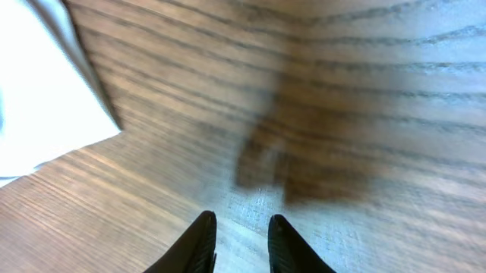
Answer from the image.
What's the range from the camera to the cloth seen at [56, 117]? Measure in millimeters. -> ~107 mm
Is the cloth seen at [56, 117] rightward of where the gripper currently is? True or false? -> False
Up-down offset from the TCP line to the cloth seen at [56, 117], per the wrist camera? Measure in millimeters. -> 33 mm up
